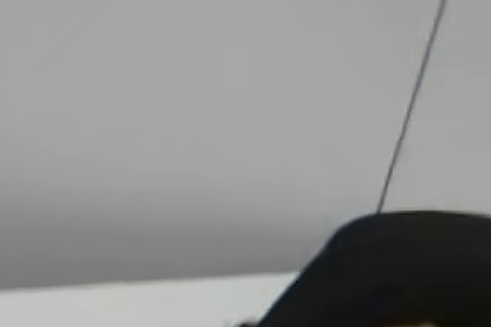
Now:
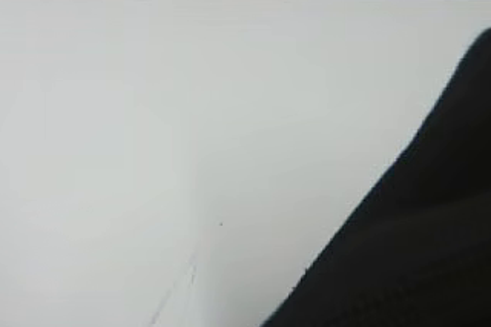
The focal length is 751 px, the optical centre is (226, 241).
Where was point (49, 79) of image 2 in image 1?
out of view
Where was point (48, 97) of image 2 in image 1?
out of view
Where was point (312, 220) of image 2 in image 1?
out of view
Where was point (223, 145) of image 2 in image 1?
out of view
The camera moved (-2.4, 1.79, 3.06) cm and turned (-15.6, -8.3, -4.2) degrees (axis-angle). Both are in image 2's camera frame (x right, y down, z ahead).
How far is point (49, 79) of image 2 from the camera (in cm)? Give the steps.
Same point in image 1: out of view, so can't triangulate
Depth ~ 38.9 cm
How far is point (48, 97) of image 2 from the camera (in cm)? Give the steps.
Same point in image 1: out of view, so can't triangulate
Depth ~ 37.9 cm
